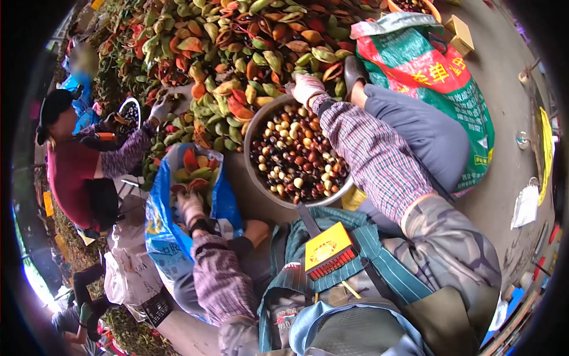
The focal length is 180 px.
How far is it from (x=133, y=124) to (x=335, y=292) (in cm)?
100.4

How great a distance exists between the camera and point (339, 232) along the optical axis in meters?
0.310

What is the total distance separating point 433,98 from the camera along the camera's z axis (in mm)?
382

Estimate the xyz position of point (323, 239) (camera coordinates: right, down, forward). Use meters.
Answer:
(0.062, 0.108, 0.321)

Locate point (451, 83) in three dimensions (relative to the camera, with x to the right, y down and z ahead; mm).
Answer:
(423, -256, 277)

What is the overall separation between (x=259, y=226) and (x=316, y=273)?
36.4 centimetres

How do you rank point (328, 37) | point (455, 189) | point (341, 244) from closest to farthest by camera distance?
point (341, 244) → point (455, 189) → point (328, 37)

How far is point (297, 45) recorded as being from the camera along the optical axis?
0.468 m

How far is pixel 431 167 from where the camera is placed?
25.5cm

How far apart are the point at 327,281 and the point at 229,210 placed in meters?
0.398

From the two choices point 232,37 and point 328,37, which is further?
point 328,37

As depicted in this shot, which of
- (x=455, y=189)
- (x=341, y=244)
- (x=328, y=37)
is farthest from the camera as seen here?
(x=328, y=37)

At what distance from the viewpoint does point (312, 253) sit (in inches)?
11.83

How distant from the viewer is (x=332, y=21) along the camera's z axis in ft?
1.506

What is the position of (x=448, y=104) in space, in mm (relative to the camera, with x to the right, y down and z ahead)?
(470, -228, 349)

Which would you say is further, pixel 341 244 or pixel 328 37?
pixel 328 37

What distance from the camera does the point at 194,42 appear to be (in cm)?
41.4

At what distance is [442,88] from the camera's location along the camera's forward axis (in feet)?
1.009

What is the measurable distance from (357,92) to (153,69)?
0.840 m

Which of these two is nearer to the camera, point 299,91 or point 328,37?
point 299,91

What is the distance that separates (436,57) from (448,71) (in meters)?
0.049

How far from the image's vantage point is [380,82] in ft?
1.639

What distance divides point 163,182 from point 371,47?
756 mm
